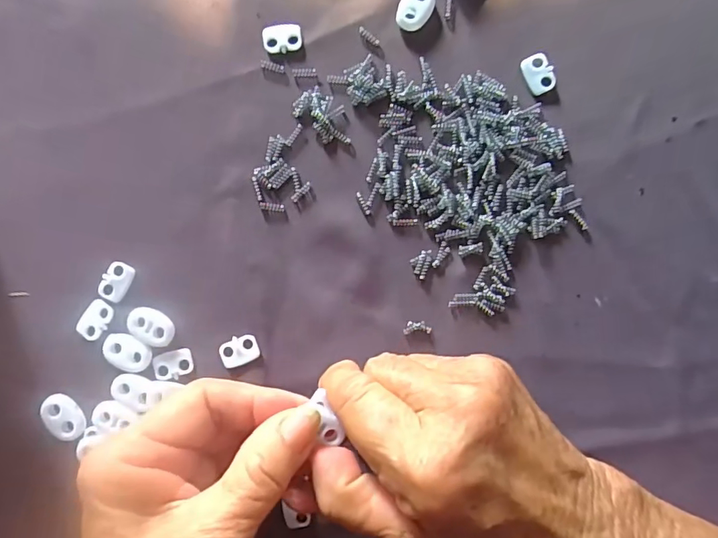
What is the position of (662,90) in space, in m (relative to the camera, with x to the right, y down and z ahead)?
(0.149, -0.088, 0.245)

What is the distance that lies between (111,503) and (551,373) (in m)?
0.194

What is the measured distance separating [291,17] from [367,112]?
5.9 cm

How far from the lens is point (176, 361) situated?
0.237 m

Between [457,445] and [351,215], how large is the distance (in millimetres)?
123

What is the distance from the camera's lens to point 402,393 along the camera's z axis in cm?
18.0

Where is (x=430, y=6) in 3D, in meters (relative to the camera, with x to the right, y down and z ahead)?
(0.034, -0.126, 0.239)

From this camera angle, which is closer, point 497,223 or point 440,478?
point 440,478

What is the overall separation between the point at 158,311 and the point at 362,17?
0.563 feet

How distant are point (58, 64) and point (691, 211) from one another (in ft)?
1.022

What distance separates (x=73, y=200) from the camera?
0.238 metres

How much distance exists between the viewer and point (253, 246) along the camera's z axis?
24.0cm

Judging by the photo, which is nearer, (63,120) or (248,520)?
(248,520)

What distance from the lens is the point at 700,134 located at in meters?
0.243

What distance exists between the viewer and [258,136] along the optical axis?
24.0cm

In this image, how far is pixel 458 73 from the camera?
0.792 ft

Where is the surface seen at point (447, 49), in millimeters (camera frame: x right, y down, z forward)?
(43, -107, 242)

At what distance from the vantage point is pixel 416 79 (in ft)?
0.790

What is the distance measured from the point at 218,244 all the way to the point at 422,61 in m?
0.132

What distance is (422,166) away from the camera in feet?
0.790

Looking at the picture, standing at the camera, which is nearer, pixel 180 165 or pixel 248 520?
pixel 248 520
